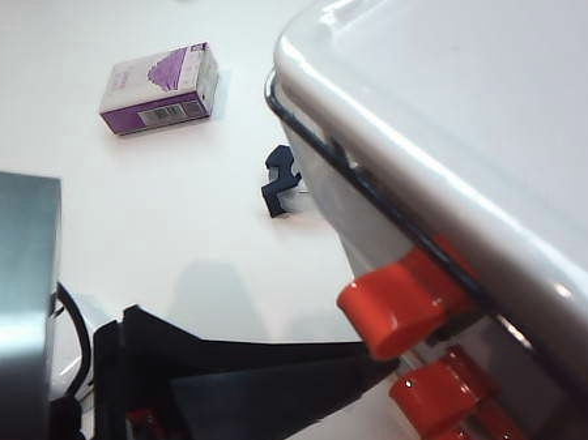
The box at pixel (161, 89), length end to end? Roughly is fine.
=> Somewhere around 8 centimetres.
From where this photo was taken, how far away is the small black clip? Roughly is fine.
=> It's 33 centimetres away.
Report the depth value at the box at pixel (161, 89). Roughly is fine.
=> Roughly 39 centimetres.
